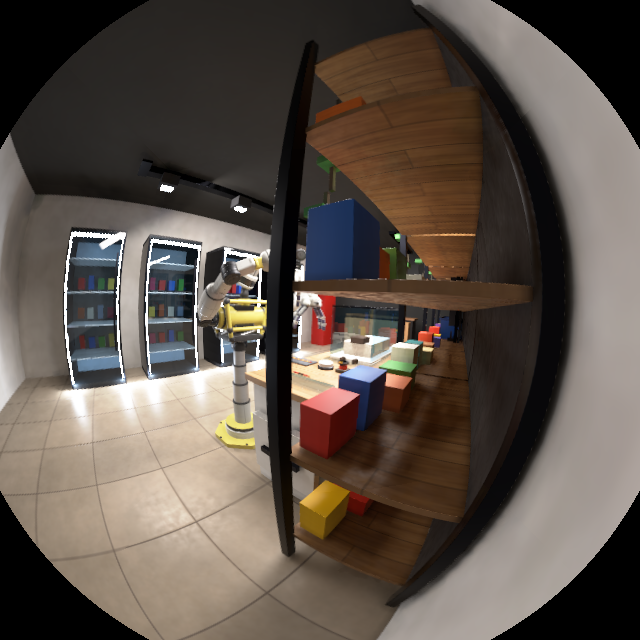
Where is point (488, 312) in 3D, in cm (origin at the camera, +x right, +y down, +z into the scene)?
(76.7, -3.4, 78.9)

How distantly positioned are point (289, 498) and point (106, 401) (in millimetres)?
2893

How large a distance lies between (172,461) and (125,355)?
3.01 metres

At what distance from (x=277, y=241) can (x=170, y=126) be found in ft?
8.04

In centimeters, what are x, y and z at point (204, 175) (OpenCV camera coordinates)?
(-170.7, -213.6, 241.9)

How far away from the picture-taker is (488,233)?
2.339 feet

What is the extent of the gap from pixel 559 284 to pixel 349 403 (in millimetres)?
669

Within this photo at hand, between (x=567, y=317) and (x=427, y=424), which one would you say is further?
(x=427, y=424)

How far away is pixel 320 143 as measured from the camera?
611 mm

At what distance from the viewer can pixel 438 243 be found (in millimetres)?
1633

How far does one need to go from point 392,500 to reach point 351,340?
1408mm

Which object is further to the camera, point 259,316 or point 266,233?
point 266,233

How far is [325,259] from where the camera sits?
0.59 m

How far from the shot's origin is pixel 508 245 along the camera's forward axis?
414mm

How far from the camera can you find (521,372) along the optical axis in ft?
0.95

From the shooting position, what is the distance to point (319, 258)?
607 mm

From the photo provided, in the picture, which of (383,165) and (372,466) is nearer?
(372,466)

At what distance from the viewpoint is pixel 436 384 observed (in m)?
1.31

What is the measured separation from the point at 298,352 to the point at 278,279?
208.65 inches

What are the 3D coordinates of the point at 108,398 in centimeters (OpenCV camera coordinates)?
(-283.0, 105.0, 180.3)

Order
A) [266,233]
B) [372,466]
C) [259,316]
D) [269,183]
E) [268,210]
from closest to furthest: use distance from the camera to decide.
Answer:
[372,466], [259,316], [269,183], [268,210], [266,233]

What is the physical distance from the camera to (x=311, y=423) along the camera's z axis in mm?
646

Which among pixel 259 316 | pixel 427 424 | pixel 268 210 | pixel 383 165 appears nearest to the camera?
pixel 383 165
